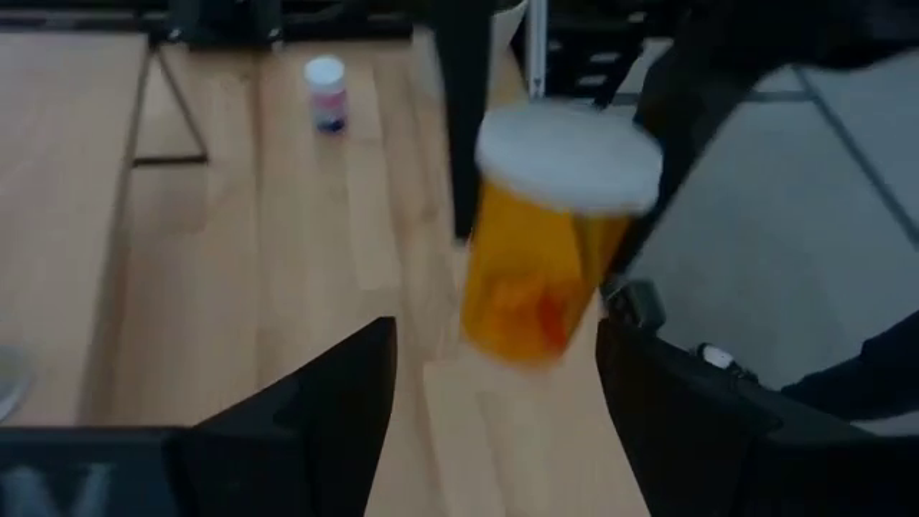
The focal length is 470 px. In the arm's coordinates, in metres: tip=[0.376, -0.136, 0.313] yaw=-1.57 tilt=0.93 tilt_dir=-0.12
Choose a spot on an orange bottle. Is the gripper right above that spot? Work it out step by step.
Orange bottle: at (539, 237)
Spot straight below the gripper: (418, 498)
Gap right in the picture ~ 0.007 m
Gap up in the picture ~ 0.022 m
Picture right, in the arm's axes = (cos(yaw), sin(yaw)) = (cos(-1.57), sin(-1.57)) = (0.001, -1.000)
Picture up, in the arm's axes = (-sin(yaw), cos(yaw)) = (1.000, 0.001)
Move = gap right * picture right + gap up * picture up = 0.007 * (0.001, -1.000) + 0.022 * (1.000, 0.001) = (0.022, -0.007) m
Goal = tip + move = (0.376, -0.136) + (0.022, -0.007) = (0.398, -0.143) m
Length of the move = sqrt(0.022**2 + (-0.007)**2) = 0.023 m
Lined up (within 0.02 m)? 0.023 >= 0.02, so no
